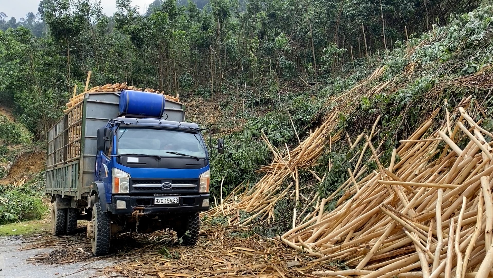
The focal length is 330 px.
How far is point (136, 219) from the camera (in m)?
5.016
